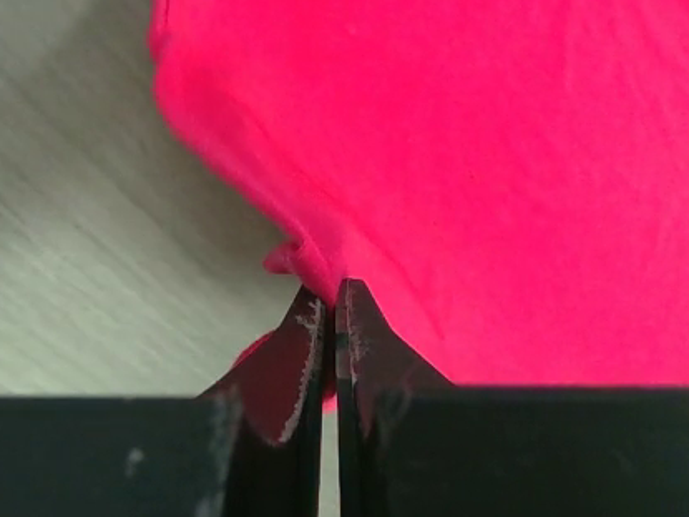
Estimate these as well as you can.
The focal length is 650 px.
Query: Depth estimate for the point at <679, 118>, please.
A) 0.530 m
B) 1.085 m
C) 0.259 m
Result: A)
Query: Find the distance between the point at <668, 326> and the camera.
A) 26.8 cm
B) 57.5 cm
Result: B)
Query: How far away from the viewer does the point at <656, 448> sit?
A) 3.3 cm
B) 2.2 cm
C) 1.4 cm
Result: A)
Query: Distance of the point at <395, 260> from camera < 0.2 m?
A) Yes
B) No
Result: B)
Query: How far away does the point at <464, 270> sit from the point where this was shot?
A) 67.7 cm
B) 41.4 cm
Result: B)
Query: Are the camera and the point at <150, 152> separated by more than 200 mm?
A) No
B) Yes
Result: B)
